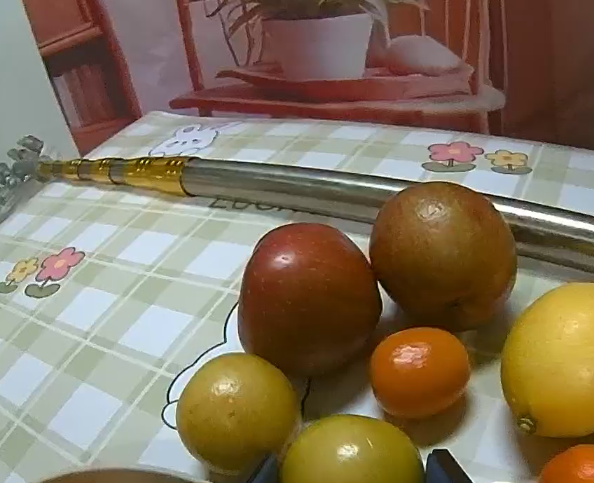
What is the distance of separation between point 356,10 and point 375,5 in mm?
23

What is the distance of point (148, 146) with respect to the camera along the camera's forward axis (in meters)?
0.521

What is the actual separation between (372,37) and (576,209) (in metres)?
0.372

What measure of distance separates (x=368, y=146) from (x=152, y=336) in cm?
22.9

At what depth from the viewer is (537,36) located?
49.2 centimetres

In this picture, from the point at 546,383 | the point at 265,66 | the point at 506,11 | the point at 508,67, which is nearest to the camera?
the point at 546,383

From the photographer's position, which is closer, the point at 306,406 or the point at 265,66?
the point at 306,406

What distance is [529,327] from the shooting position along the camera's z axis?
0.168 m

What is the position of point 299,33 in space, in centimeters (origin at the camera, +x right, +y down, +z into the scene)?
(-0.2, -25.9, 61.5)

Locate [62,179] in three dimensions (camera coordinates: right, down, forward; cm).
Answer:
(-24.5, -7.3, 51.0)

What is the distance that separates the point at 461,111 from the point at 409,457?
1.735ft

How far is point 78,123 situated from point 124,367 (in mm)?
726

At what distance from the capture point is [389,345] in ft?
0.635

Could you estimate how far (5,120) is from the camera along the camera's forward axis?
1191 mm

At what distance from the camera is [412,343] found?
18.9 cm

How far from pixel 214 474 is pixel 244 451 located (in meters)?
0.036

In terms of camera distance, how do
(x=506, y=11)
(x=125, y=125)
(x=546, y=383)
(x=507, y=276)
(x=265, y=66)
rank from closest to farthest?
(x=546, y=383), (x=507, y=276), (x=506, y=11), (x=265, y=66), (x=125, y=125)

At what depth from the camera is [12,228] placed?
1.481 ft

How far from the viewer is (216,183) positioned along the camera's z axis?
36.6 cm

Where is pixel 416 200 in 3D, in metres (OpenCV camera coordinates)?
(0.049, -0.017, 0.213)

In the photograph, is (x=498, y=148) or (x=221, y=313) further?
(x=498, y=148)

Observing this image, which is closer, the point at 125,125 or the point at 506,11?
the point at 506,11

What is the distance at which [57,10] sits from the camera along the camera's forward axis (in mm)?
725
